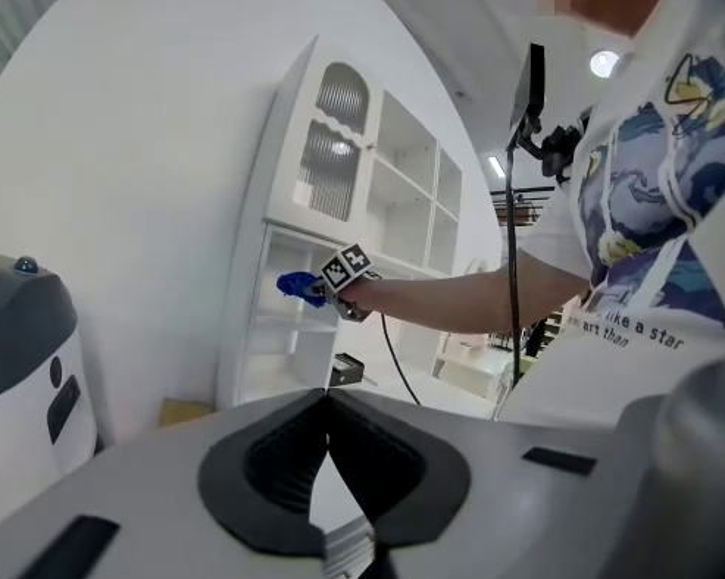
shallower of the spot at (438,88) and the spot at (378,381)	The spot at (378,381)
the spot at (437,134) z distance from camera	1.28 metres
range to the spot at (438,301)	0.38 metres
